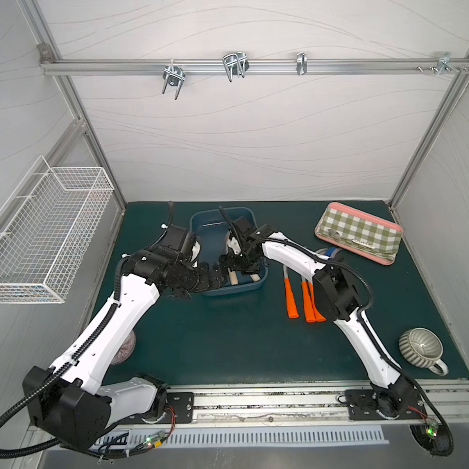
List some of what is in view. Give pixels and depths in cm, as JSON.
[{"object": "white vent strip", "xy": [173, 436], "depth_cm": 71.4}, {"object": "pink tray with checkered cloth", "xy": [371, 237], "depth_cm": 112.0}, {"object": "aluminium base rail", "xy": [232, 404], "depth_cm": 76.7}, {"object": "grey ribbed mug", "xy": [422, 347], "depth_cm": 84.7}, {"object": "pink striped bowl", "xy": [127, 348], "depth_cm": 83.6}]
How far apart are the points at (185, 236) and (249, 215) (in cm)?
52.9
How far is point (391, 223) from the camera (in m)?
1.174
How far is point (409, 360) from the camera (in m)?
0.802
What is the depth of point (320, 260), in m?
0.647
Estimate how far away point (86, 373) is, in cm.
39.8
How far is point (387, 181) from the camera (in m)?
1.192
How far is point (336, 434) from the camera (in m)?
0.719
